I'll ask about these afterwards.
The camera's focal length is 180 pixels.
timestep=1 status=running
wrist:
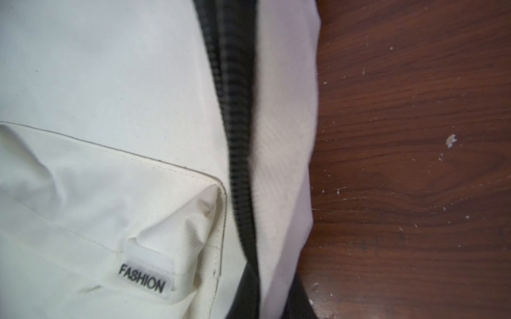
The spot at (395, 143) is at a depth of 14.3cm.
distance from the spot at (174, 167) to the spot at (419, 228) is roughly 18.0cm
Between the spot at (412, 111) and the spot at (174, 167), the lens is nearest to the spot at (174, 167).
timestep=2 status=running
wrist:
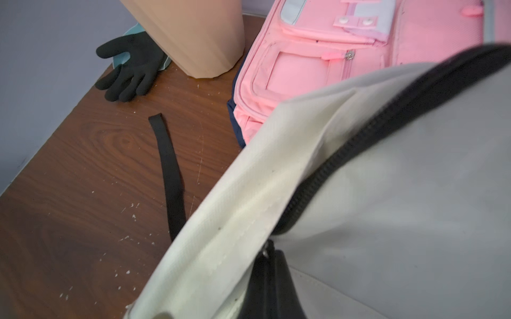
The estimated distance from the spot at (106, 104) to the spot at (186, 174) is 26.9cm.
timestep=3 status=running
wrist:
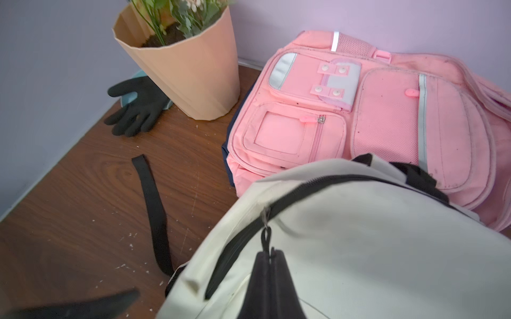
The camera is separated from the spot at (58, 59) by 40.5cm.
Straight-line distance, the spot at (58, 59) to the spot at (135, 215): 38.1cm.
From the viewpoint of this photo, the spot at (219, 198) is 35.4cm away.
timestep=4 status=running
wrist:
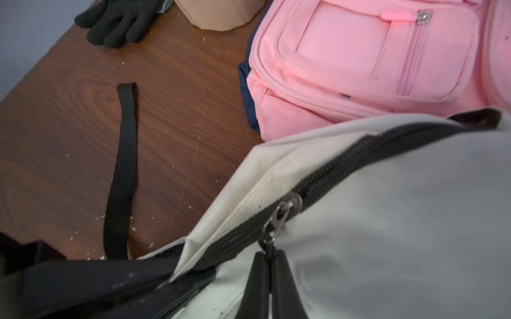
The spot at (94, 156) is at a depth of 27.0cm.
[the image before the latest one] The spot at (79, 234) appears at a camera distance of 34.6cm.
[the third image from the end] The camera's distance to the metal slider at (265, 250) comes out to 8.8cm.
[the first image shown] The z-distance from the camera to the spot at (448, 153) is 13.2cm.
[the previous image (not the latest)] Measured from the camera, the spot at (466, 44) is 29.4cm away.
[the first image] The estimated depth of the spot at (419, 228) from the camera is 13.5cm.
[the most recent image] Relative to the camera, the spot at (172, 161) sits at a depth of 25.4cm.
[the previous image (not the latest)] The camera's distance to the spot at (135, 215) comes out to 35.9cm.
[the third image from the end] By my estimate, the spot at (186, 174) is 31.0cm from the camera.
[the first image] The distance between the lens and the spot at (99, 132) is 12.4cm.
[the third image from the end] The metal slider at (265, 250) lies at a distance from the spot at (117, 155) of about 38.6cm.
